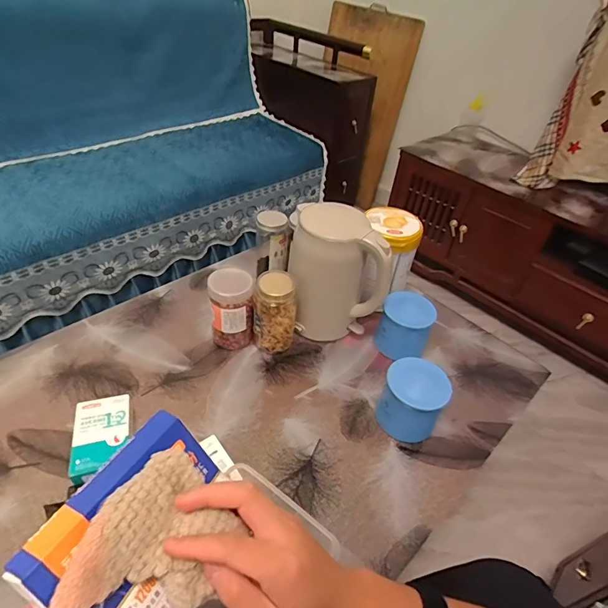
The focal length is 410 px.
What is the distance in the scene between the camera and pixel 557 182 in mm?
1401

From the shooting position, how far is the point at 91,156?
4.781 feet

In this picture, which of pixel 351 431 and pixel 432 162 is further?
pixel 432 162

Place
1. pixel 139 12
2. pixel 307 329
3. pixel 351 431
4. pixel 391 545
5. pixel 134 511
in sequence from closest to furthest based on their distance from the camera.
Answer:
pixel 134 511 < pixel 391 545 < pixel 351 431 < pixel 307 329 < pixel 139 12

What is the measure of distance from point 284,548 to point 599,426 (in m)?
1.451

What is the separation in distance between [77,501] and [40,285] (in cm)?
107.5

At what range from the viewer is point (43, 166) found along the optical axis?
137.5 cm

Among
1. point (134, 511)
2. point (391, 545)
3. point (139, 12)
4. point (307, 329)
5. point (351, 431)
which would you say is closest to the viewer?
point (134, 511)

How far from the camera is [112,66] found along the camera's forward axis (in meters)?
1.454

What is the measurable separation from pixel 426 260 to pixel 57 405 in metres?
1.421

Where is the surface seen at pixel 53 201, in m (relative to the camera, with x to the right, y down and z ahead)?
(-0.735, -0.301, 1.196)

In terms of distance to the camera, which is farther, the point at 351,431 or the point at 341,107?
the point at 341,107

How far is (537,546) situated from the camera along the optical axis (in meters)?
1.040

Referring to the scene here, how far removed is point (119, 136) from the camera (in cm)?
157.0

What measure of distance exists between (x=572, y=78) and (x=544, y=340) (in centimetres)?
89.4

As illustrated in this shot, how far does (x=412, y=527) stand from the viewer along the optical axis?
578mm

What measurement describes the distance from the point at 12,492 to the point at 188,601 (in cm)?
43.4

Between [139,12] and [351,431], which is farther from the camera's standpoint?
[139,12]

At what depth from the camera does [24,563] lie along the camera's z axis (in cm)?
25.3

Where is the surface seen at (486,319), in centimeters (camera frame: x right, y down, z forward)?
(75.6, 6.3, 168.9)

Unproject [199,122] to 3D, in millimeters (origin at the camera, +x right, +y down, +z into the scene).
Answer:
(-449, -777, 1742)

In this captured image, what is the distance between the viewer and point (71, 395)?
0.686 m

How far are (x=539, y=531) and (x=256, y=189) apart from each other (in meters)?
1.394
